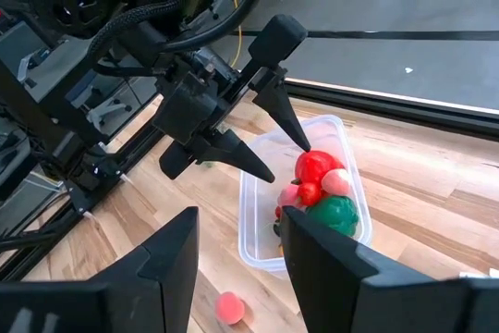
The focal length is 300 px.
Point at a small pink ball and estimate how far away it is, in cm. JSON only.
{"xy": [335, 179], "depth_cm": 31.8}
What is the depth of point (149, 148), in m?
0.689
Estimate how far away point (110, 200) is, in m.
0.637
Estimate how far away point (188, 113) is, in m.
0.270
